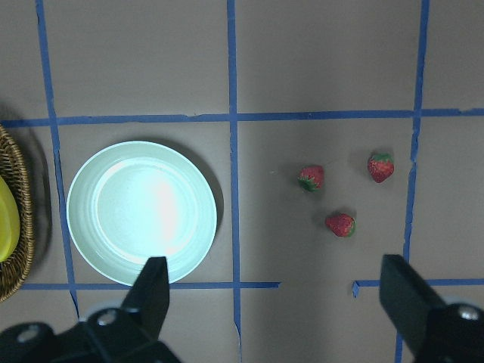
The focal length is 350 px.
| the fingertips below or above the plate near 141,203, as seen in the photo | below |
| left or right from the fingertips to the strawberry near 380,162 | right |
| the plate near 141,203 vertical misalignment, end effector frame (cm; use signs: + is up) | -6 |
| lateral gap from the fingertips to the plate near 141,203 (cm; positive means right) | -16 |
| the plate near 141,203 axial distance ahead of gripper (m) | 0.31 |
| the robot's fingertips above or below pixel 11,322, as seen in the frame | above |
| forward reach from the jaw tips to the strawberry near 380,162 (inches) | 11 |
